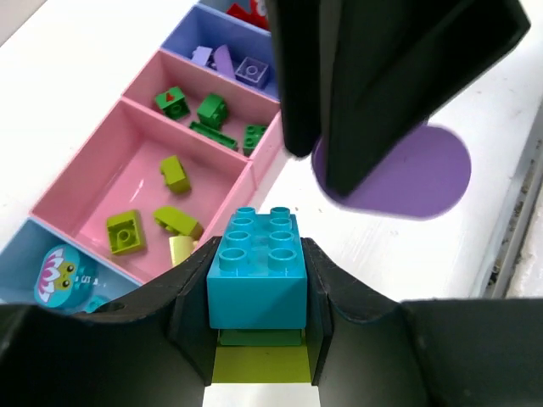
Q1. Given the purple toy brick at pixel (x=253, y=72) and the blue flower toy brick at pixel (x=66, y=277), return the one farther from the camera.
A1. purple toy brick

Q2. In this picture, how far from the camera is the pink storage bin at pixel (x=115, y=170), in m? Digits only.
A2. 0.394

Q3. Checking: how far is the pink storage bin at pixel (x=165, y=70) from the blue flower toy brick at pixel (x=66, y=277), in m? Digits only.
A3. 0.255

